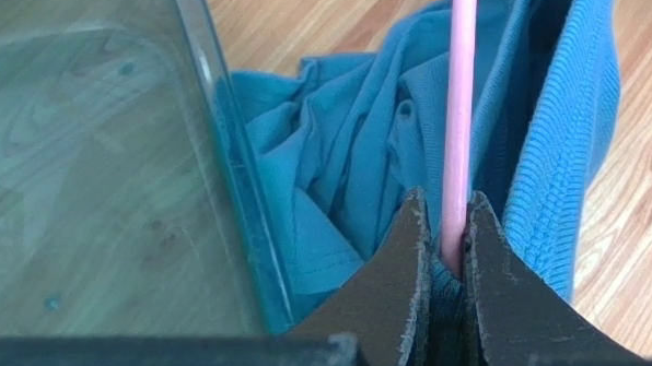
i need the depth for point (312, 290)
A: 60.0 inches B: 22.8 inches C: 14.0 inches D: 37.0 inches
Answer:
C
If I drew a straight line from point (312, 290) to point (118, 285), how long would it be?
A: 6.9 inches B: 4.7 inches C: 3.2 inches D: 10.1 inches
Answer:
B
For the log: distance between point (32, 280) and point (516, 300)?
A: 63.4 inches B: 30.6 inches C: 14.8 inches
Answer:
C
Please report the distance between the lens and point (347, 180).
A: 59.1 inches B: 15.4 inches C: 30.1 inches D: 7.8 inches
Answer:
B
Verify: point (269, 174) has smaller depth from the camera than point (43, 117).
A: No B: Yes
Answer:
B
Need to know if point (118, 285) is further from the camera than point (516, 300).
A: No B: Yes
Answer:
B
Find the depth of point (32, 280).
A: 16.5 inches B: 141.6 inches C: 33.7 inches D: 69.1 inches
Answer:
A
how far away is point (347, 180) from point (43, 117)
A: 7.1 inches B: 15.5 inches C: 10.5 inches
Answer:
A
